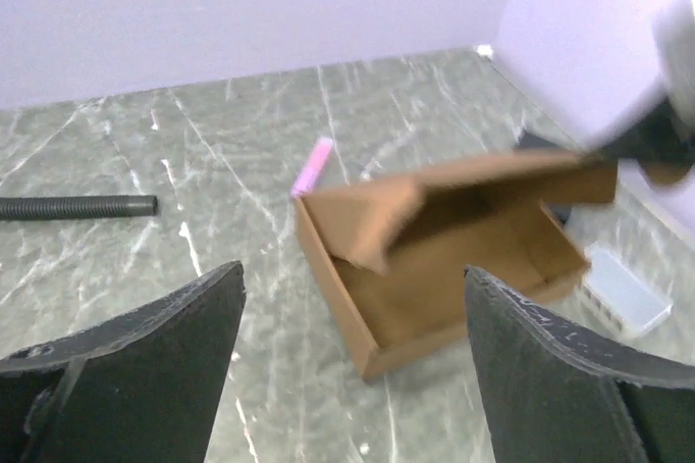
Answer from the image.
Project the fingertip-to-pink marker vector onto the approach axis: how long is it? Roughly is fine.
33 cm.
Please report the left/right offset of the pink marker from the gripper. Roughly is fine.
7 cm left.
